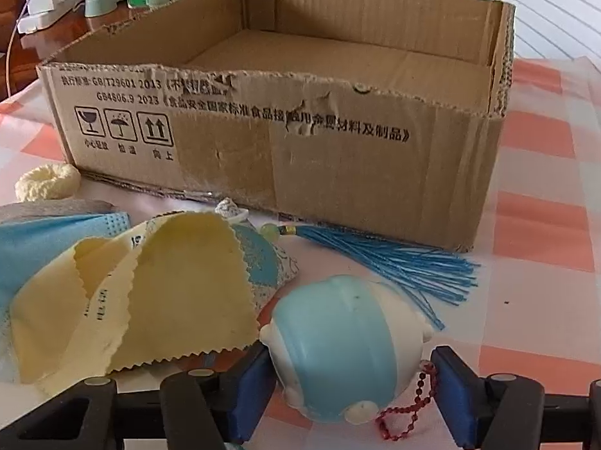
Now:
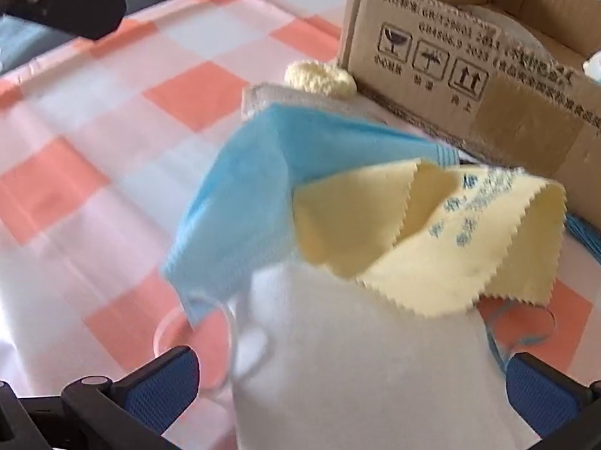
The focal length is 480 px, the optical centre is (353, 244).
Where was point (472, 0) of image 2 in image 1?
[219, 35]
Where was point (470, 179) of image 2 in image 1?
[136, 239]
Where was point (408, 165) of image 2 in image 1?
[69, 251]
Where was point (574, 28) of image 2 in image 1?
[330, 17]
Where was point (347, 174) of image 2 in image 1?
[33, 278]
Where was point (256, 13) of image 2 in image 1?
[12, 133]
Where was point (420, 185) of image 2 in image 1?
[88, 266]
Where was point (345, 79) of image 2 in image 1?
[65, 174]
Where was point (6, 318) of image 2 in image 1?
out of view
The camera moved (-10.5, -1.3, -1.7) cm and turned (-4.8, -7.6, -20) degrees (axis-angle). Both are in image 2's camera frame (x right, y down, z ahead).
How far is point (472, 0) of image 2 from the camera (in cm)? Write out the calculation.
In image 1: (219, 35)
Lens distortion: too large to triangulate
Estimated depth ≈ 40.0 cm
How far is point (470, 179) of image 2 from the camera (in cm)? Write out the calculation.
In image 1: (136, 239)
Lens distortion: too large to triangulate
Estimated depth ≈ 20.3 cm
